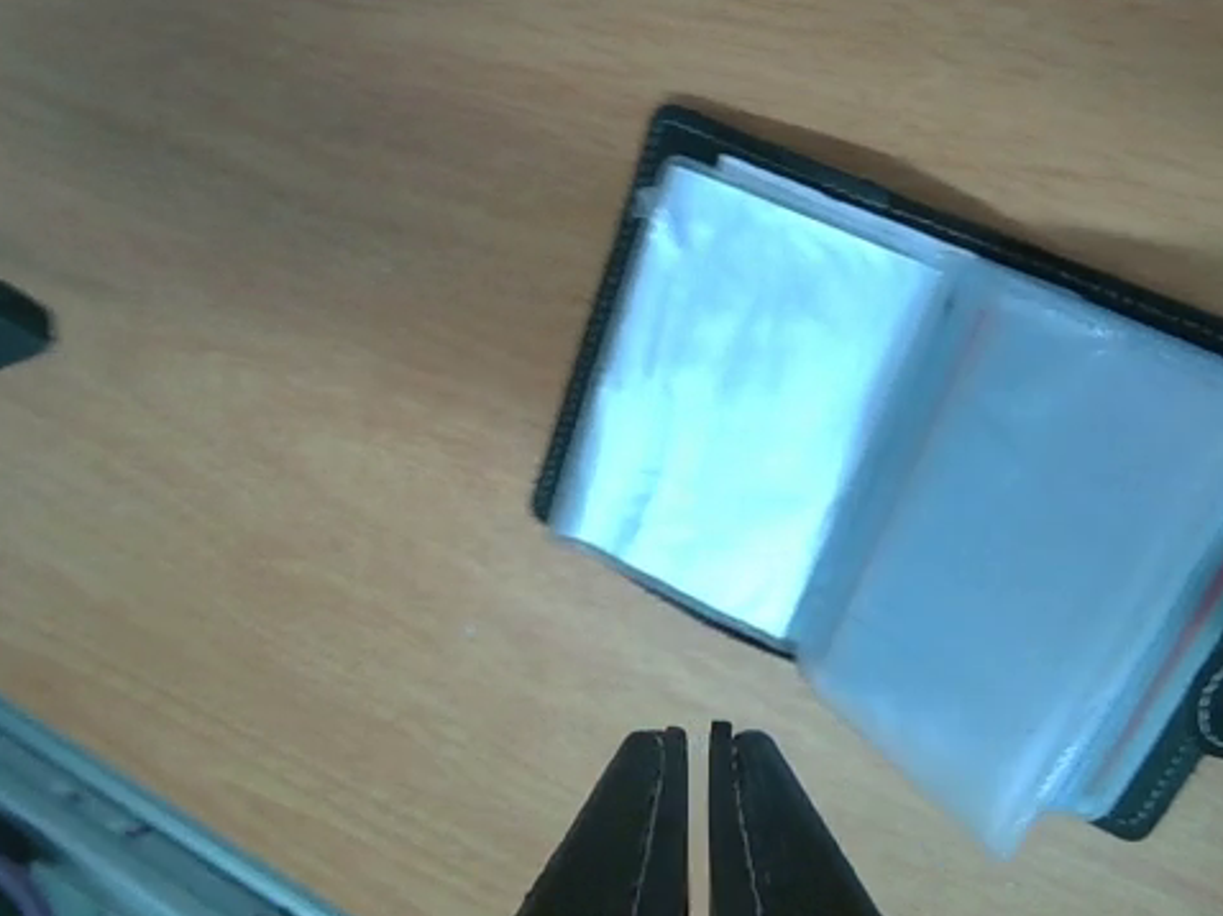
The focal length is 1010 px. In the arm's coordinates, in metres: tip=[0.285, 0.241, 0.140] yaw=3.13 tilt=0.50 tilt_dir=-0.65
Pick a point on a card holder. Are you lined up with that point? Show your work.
Card holder: at (1032, 502)
Spot straight below the gripper: (933, 507)
Gap right in the image ≈ 0.019 m
Gap up in the image ≈ 0.002 m
Image right, in the arm's axes = (cos(yaw), sin(yaw)) = (cos(3.13), sin(3.13)) = (-1.000, 0.012)
Image up, in the arm's axes = (-sin(yaw), cos(yaw)) = (-0.012, -1.000)
Move = gap right · image right + gap up · image up = 0.019 · (-1.000, 0.012) + 0.002 · (-0.012, -1.000) = (-0.019, -0.002) m
Goal = tip + move = (0.285, 0.241) + (-0.019, -0.002) = (0.266, 0.239) m
Length of the move = √((-0.019)² + (-0.002)²) = 0.019 m
Lined up (within 0.02 m)? 0.019 < 0.02, so yes
